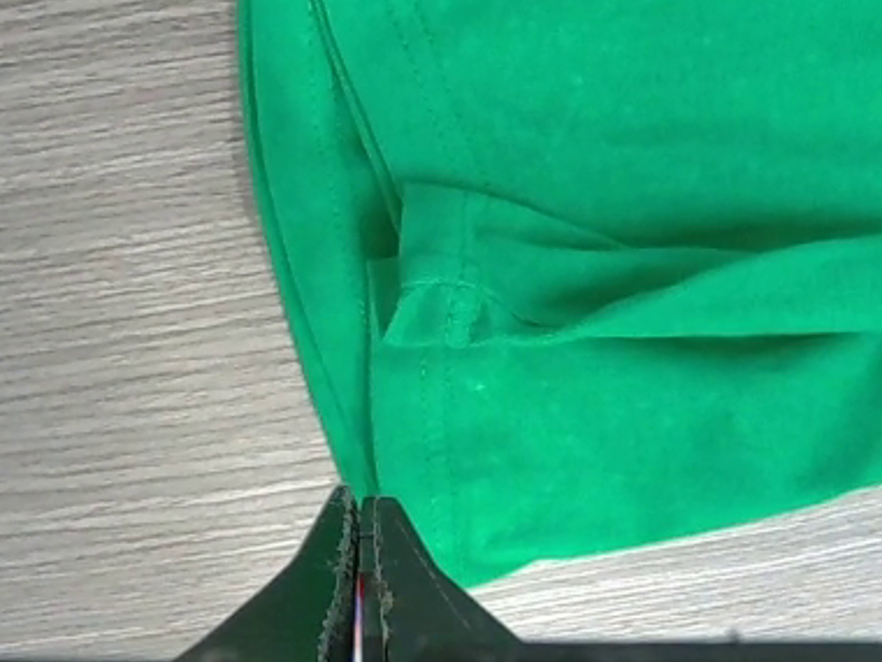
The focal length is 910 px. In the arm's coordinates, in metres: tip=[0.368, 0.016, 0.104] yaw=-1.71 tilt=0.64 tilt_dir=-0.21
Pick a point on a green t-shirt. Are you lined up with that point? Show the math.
Green t-shirt: at (690, 166)
Going straight down, the gripper lands at: (348, 388)
Error right in the picture ~ 0.083 m
Error up in the picture ~ 0.055 m
Picture right, in the arm's axes = (cos(yaw), sin(yaw)) = (cos(-1.71), sin(-1.71)) = (-0.139, -0.990)
Picture up, in the arm's axes = (-sin(yaw), cos(yaw)) = (0.990, -0.139)
Move = error right * picture right + error up * picture up = 0.083 * (-0.139, -0.990) + 0.055 * (0.990, -0.139) = (0.043, -0.090) m
Target = tip + move = (0.368, 0.016) + (0.043, -0.090) = (0.411, -0.074) m
Distance to move = sqrt(0.043**2 + (-0.090)**2) = 0.100 m
Lined up (within 0.02 m)? 0.100 >= 0.02, so no
